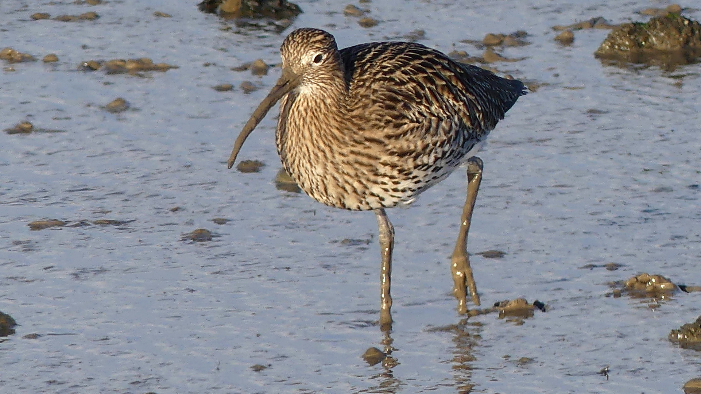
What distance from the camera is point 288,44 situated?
6.89m

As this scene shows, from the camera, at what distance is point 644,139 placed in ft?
31.9

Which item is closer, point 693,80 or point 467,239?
point 467,239

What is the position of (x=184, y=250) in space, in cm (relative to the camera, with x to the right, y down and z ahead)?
(-101, 32, 798)

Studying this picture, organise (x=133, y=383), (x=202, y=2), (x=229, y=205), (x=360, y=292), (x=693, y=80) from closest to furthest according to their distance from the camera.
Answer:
(x=133, y=383) < (x=360, y=292) < (x=229, y=205) < (x=693, y=80) < (x=202, y=2)

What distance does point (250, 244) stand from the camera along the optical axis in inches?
318

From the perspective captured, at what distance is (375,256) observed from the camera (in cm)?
788

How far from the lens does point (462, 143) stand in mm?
7609

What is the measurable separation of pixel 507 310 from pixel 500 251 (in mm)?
892

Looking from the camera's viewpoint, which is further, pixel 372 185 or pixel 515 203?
pixel 515 203

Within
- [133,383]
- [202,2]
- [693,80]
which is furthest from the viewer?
[202,2]

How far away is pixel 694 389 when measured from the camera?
5973 millimetres

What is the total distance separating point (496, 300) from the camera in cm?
729

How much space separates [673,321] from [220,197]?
3.33 m

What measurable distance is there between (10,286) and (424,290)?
2.33m

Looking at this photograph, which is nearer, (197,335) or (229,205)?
(197,335)

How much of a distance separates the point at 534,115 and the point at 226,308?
4.06 metres

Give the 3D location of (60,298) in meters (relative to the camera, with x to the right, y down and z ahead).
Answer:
(-1.59, 0.56, 7.21)

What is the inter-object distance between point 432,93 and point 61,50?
5.64 metres

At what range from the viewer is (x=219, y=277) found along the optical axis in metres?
7.56

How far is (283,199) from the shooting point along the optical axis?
29.0 ft

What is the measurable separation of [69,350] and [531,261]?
2.74m

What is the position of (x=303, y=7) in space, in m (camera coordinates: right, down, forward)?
(-0.49, -1.97, 13.73)
